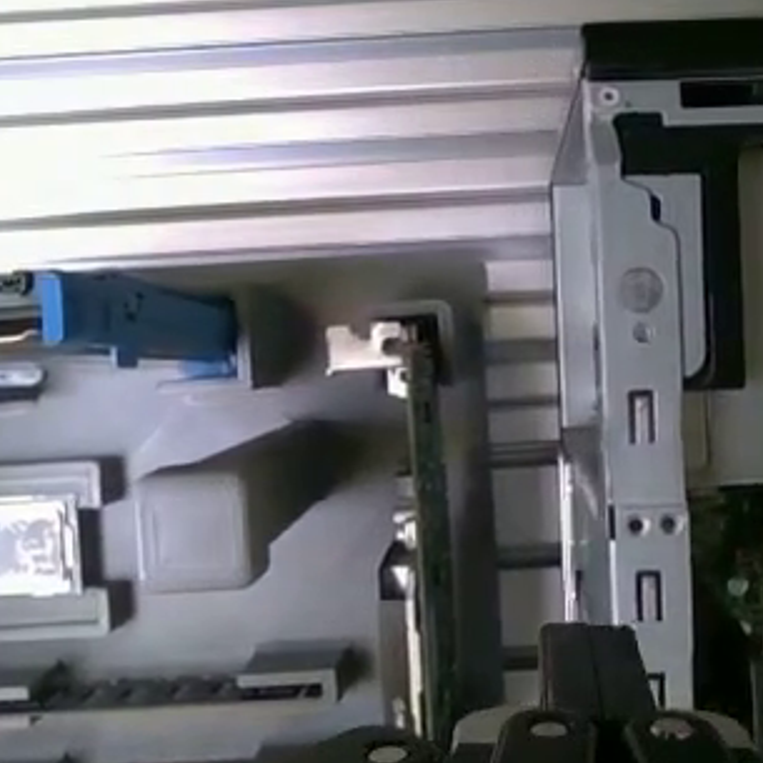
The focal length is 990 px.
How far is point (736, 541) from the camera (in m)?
0.362
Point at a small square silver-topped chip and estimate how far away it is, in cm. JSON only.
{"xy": [26, 534], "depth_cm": 35.7}
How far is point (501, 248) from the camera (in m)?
0.375
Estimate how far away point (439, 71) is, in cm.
37.4
